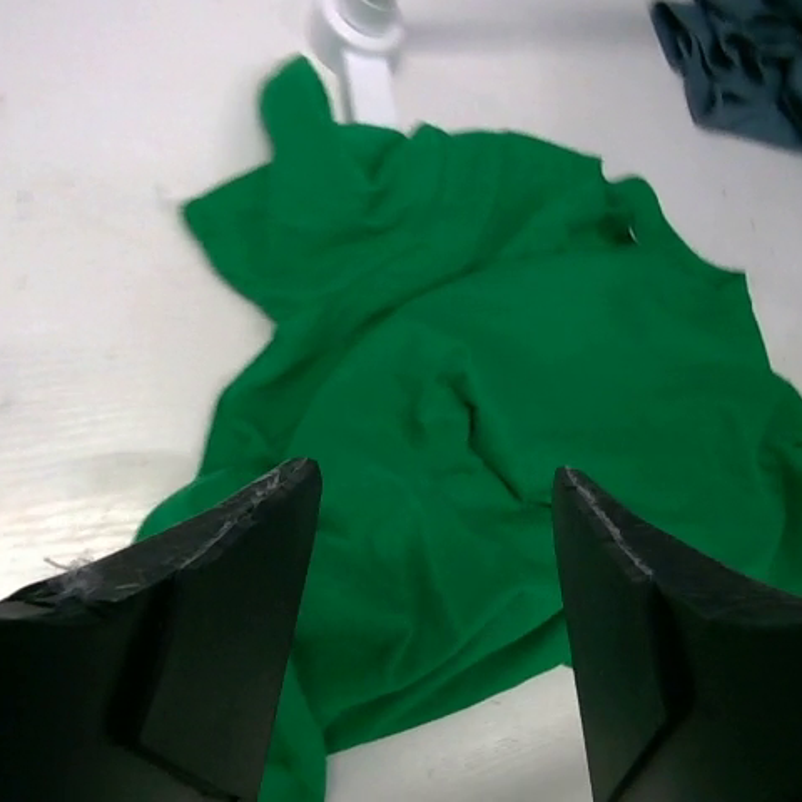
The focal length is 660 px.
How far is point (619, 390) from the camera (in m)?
0.41
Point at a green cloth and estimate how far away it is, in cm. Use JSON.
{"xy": [482, 335], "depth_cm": 36.4}
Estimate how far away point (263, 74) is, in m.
0.39
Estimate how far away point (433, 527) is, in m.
0.33
